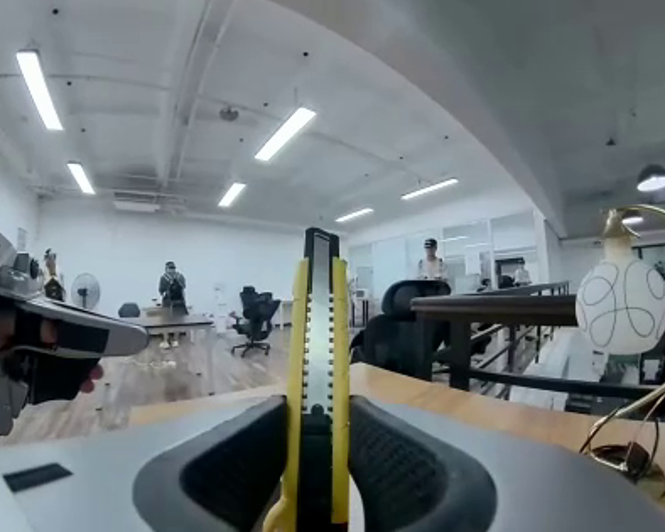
### depth from camera for the utility knife at (313, 379)
Reply in plain English.
Measured from the camera, the utility knife at (313, 379) is 0.3 ft away.

### In this picture, how far from the camera is the spot at pixel (225, 296)? Reply in plain English.
The distance from the camera to the spot at pixel (225, 296) is 17.7 ft.

### What is the Euclidean distance between the spot at pixel (522, 225) and the utility knife at (313, 379)? Reply in plain English.
The Euclidean distance from the spot at pixel (522, 225) to the utility knife at (313, 379) measures 18.0 ft.

### In this picture, how far from the camera is the spot at pixel (302, 164)? Reply in plain English.
From where the picture was taken, the spot at pixel (302, 164) is about 15.7 ft away.

### Compared with the spot at pixel (483, 347), is the spot at pixel (326, 215) closer to the camera?
No

### how far apart the spot at pixel (554, 358) and the spot at pixel (326, 215)
Reply in plain English.
The distance of the spot at pixel (554, 358) from the spot at pixel (326, 215) is about 18.3 ft.

